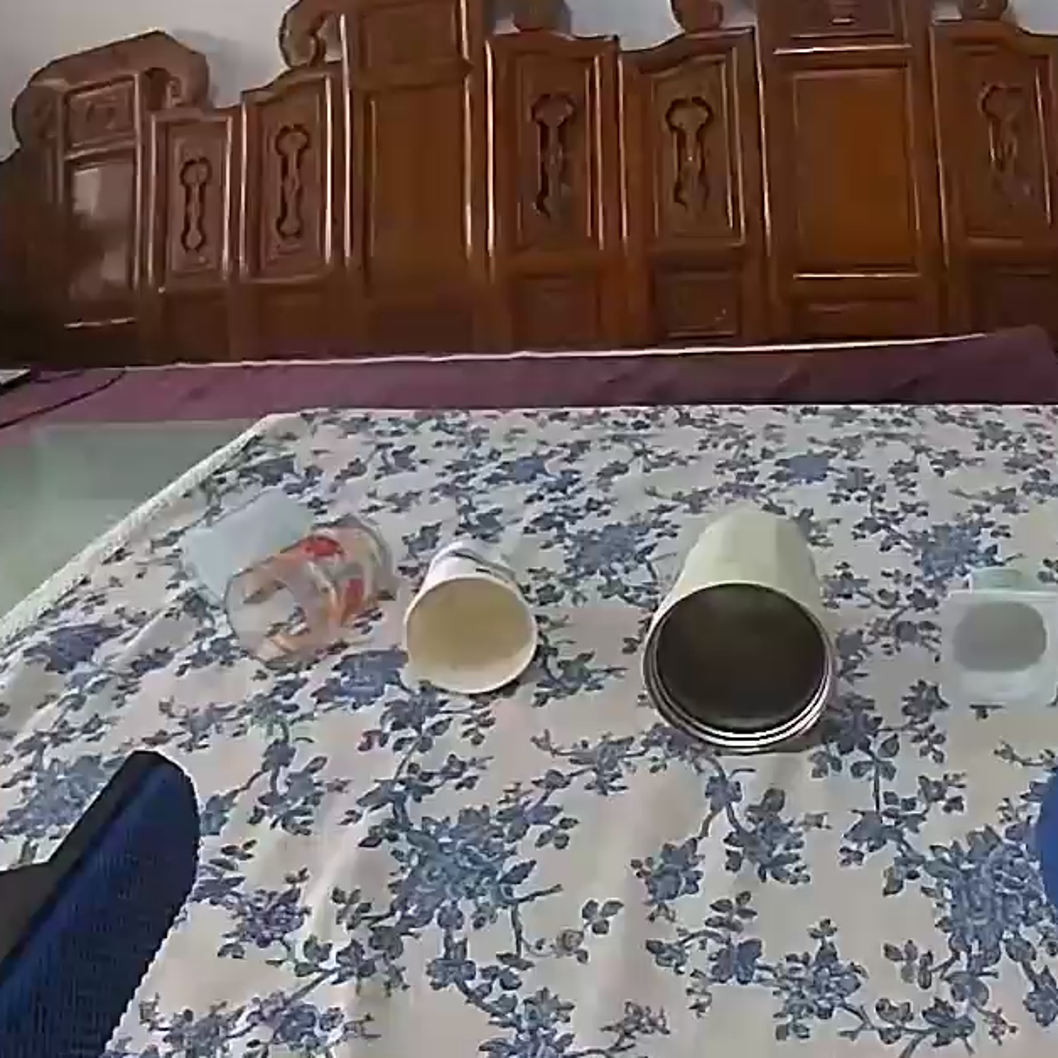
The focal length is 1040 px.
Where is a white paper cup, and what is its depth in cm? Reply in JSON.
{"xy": [469, 630], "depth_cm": 55.9}
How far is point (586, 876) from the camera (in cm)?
42.3
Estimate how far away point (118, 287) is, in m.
1.875
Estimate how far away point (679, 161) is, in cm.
156.9
